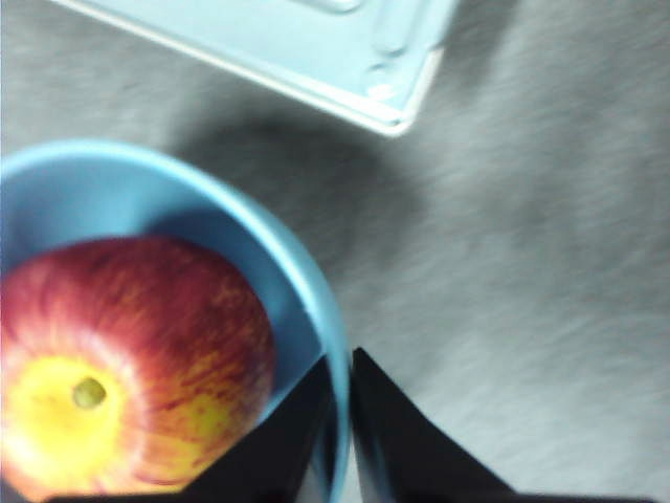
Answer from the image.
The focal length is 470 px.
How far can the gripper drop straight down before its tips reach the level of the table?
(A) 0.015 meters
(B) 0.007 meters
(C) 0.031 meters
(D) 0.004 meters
(C) 0.031 meters
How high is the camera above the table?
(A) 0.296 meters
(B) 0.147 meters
(B) 0.147 meters
